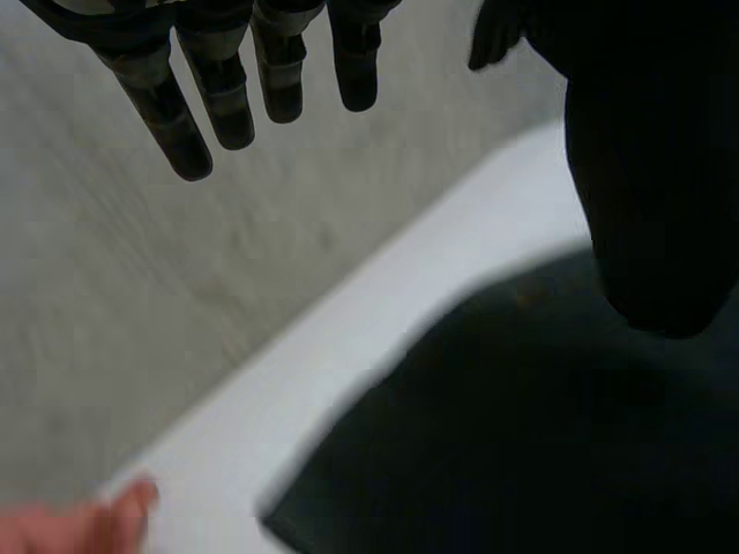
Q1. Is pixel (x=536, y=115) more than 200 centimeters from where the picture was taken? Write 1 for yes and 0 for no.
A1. 0

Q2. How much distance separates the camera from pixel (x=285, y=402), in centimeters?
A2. Around 45.4 centimeters.

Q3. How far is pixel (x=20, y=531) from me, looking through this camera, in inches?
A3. Around 12.0 inches.

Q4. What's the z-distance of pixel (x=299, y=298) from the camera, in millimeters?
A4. Around 683 millimeters.

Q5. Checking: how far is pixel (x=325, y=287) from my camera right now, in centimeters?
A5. Around 70.4 centimeters.

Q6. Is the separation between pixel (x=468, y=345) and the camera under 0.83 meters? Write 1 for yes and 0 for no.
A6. 1

